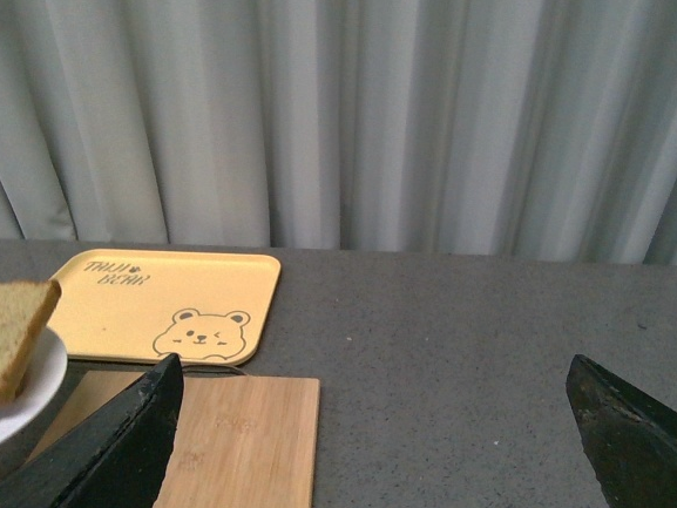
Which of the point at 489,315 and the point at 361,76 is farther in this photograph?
the point at 361,76

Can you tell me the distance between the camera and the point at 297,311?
585 mm

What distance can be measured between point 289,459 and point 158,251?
1.420 ft

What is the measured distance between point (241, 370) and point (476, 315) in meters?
0.295

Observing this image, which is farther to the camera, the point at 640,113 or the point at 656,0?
the point at 640,113

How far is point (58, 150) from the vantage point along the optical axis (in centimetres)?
68.1

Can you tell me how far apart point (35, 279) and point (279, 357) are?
1.284 ft

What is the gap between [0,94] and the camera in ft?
2.010

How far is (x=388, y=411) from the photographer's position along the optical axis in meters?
0.445

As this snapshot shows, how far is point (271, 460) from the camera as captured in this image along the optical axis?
1.243 feet

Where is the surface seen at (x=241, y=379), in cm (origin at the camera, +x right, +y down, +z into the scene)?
(-9.6, 12.4, 45.8)

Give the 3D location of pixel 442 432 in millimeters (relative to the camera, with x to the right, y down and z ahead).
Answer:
(95, 163, 425)

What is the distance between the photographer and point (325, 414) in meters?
0.439

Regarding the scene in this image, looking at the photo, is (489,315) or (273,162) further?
(273,162)

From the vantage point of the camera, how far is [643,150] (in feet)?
2.155

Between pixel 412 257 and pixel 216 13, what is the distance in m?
0.420

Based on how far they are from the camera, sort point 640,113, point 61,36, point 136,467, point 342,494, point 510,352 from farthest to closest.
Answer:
point 640,113 → point 61,36 → point 510,352 → point 342,494 → point 136,467

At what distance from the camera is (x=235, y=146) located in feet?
2.127

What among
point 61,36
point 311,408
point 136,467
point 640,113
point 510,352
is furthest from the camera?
point 640,113

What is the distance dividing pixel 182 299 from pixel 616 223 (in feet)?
2.107

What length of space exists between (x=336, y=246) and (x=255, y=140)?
20.9cm

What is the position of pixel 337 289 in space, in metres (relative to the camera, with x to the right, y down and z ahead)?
(-0.002, 0.048, 0.631)

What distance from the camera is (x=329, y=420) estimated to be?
43.3 centimetres
